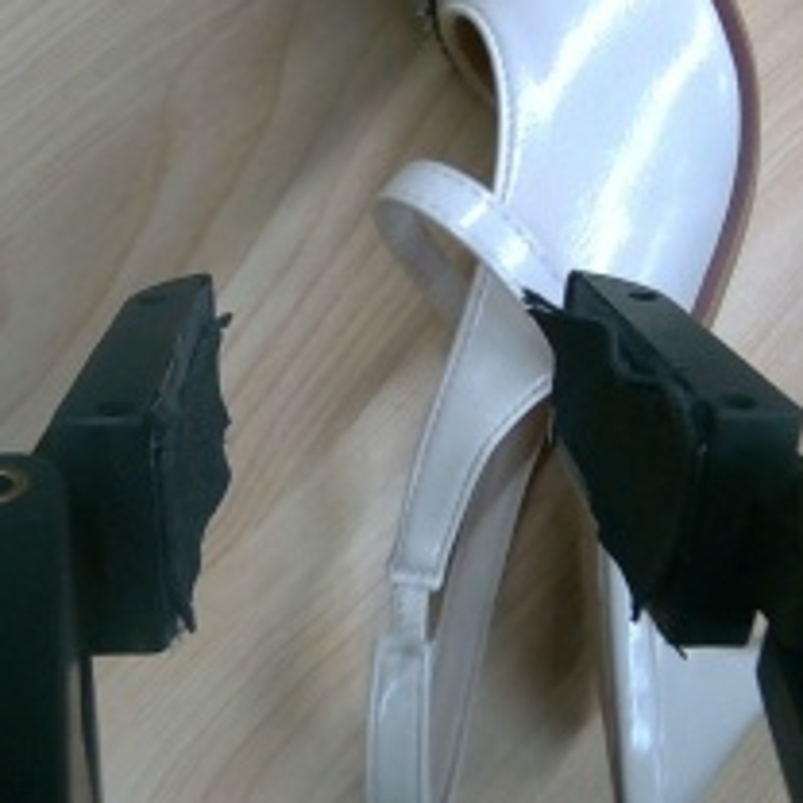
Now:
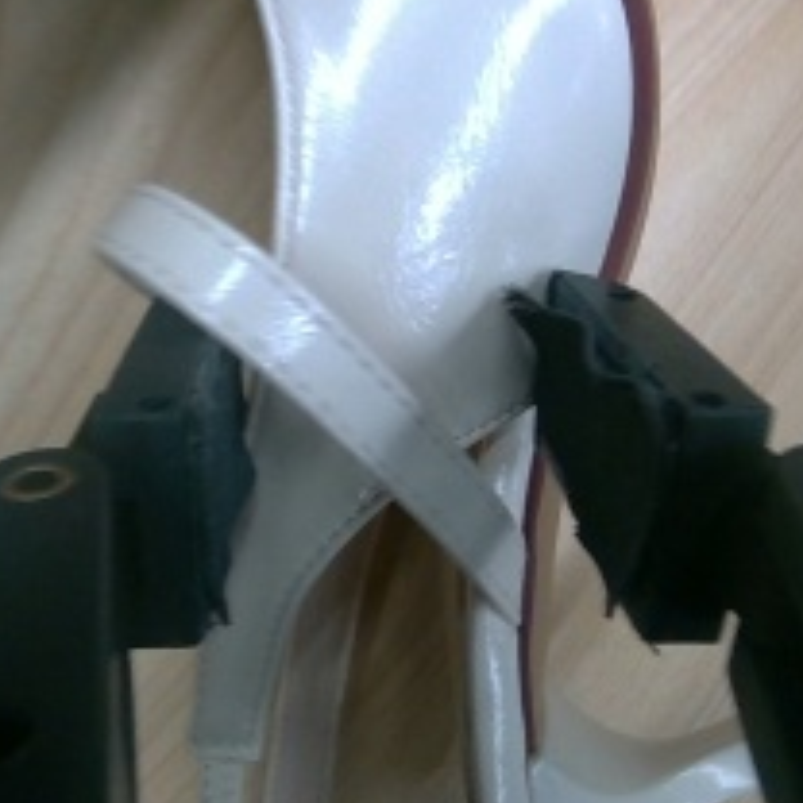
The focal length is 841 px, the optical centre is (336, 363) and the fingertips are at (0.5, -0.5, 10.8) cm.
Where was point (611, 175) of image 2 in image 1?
[722, 191]
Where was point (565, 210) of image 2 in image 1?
[689, 208]
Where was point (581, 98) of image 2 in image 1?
[705, 132]
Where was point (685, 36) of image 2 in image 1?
[786, 114]
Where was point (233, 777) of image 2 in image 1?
[421, 603]
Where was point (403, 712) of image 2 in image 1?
[541, 624]
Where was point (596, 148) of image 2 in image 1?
[713, 168]
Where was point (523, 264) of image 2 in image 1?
[666, 247]
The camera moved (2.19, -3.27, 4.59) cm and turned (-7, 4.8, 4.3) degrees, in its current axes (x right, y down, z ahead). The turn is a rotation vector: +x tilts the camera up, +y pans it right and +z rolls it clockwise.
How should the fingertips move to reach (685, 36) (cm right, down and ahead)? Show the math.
In image 1: (786, 114)
Lens distortion: small
Without the rotation = (786, 114) rotated by (7, -4.8, -4.3) degrees = (694, -21)
Shift in y = -21 − 36 = -57 px
Pixels from centre = -21 − 363 = -384 px
Depth = (focal length × move down − pixels from centre × move ahead) ÷ shift = (841 × (-3.27) − (-384) × 4.59) ÷ (-57) = (-2750.07 − (-1762.56)) ÷ (-57) = -987.51 ÷ (-57) = 17.3 cm
Right of the camera = (x − centre x) × depth ÷ focal length = (685 − 336) × 17.3 ÷ 841 = 7.2 cm
Down from the camera = (y − centre y) × depth ÷ focal length = (36 − 363) × 17.3 ÷ 841 = -6.7 cm
Offset = (right, down, depth) − fingertips = (7.2, -6.7, 17.3) − (0.5, -0.5, 10.8) = (6.7, -6.2, 6.5) cm
Would closing now pinch that exact spot? no
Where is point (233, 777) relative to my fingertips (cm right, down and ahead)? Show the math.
In image 1: (421, 603)
Lens distortion: small
Without the rotation = (421, 603) rotated by (7, -4.8, -4.3) degrees = (362, 490)
Shift in y = 490 − 777 = -287 px
Pixels from centre = 490 − 363 = 127 px
Depth = (focal length × move down − pixels from centre × move ahead) ÷ shift = (841 × (-3.27) − 127 × 4.59) ÷ (-287) = (-2750.07 − 582.93) ÷ (-287) = -3333 ÷ (-287) = 11.6 cm
Right of the camera = (x − centre x) × depth ÷ focal length = (233 − 336) × 11.6 ÷ 841 = -1.4 cm
Down from the camera = (y − centre y) × depth ÷ focal length = (777 − 363) × 11.6 ÷ 841 = 5.7 cm
Offset = (right, down, depth) − fingertips = (-1.4, 5.7, 11.6) − (0.5, -0.5, 10.8) = (-1.9, 6.2, 0.8) cm
Would closing now pinch that exact spot? no
